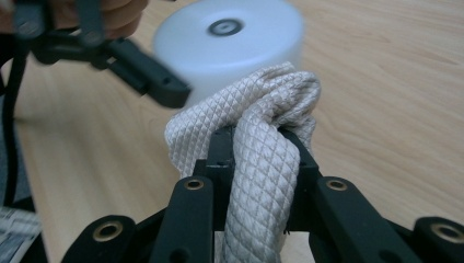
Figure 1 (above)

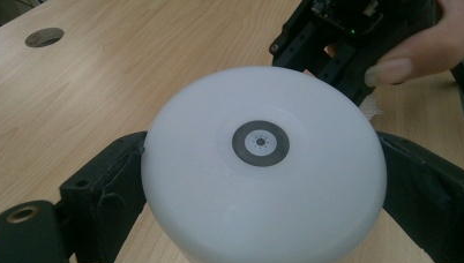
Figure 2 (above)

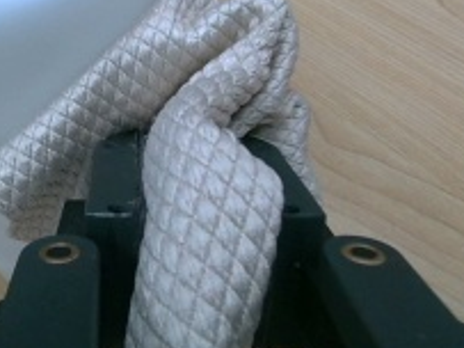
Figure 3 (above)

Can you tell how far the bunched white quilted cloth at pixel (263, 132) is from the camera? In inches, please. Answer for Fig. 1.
3.1 inches
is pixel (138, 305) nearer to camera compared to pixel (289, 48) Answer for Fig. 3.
Yes
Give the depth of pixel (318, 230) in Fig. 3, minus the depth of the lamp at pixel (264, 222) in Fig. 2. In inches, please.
0.8 inches
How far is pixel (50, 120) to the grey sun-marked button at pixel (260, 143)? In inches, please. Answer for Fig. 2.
10.4 inches
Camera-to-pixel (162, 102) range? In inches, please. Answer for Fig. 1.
4.5 inches
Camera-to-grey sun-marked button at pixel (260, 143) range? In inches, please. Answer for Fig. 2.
2.9 inches
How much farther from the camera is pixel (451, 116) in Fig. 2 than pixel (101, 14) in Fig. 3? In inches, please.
5.8 inches
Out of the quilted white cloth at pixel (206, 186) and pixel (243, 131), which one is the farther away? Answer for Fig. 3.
Pixel (243, 131)
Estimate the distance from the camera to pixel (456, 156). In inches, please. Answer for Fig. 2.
8.6 inches
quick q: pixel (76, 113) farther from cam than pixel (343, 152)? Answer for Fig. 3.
No
